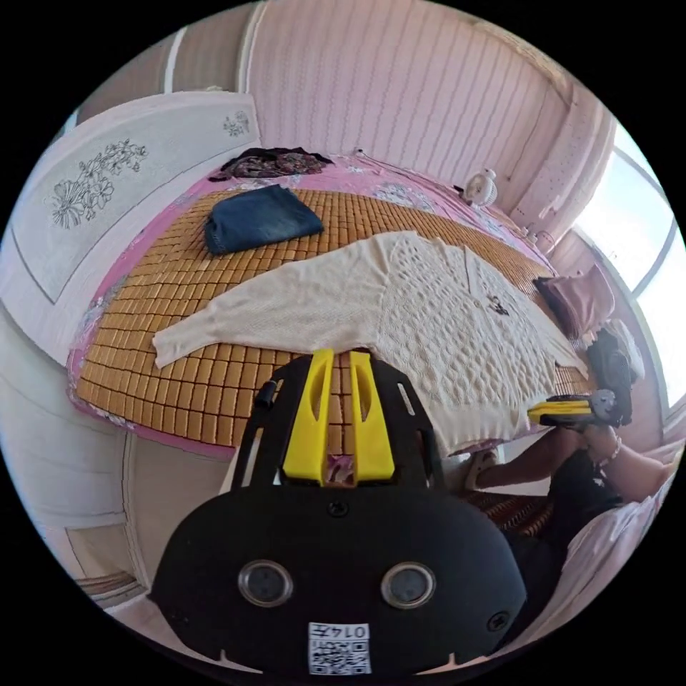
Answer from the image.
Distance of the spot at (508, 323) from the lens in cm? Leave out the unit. 39.8
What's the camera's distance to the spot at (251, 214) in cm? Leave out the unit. 39.5
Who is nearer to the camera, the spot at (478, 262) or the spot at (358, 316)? spot at (358, 316)
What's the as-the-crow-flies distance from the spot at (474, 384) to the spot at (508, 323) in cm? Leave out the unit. 24.6
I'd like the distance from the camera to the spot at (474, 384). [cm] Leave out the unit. 29.3
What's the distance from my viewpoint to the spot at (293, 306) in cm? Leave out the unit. 30.9
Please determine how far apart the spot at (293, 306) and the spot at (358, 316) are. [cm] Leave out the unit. 10.5
